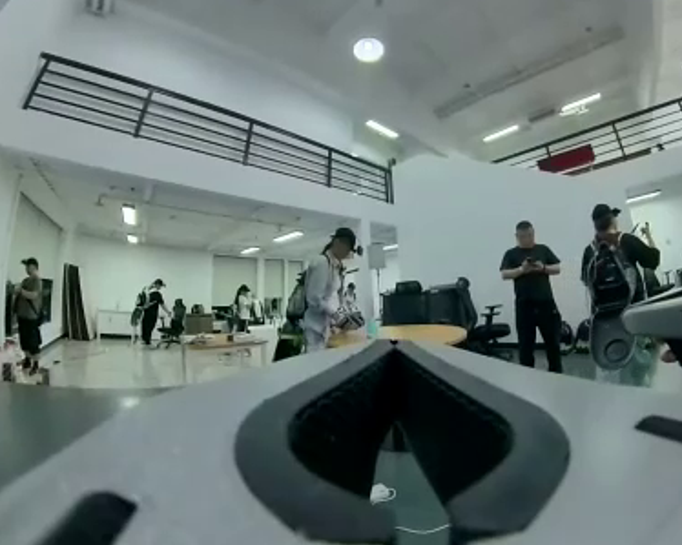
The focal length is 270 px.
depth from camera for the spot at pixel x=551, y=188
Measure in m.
Depth: 3.097 m.

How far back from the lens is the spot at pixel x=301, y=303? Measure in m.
That's 2.138 m.

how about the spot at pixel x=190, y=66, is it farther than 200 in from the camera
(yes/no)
no

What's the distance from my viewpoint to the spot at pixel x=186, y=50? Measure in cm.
Roughly 317.8 cm.

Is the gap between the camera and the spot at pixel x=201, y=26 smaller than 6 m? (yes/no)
yes

